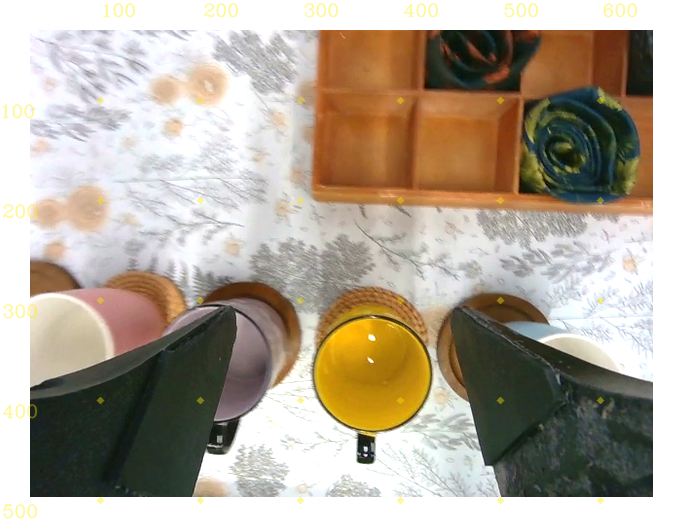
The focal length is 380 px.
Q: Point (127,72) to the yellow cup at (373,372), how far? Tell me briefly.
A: The real-world distance between point (127,72) and the yellow cup at (373,372) is approximately 38.1 cm.
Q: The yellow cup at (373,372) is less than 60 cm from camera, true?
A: Yes
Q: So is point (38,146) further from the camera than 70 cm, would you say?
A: No
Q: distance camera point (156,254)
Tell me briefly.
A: Point (156,254) has a depth from the camera of 37.6 cm.
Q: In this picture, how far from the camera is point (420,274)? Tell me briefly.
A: From the viewpoint of this photo, point (420,274) is 36.8 cm away.
